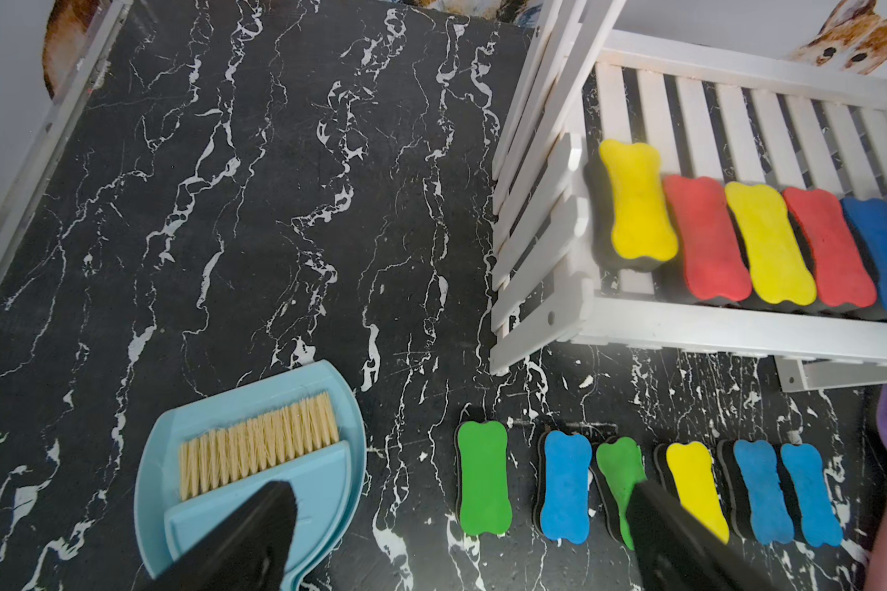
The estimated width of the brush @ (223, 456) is 3.7 centimetres.
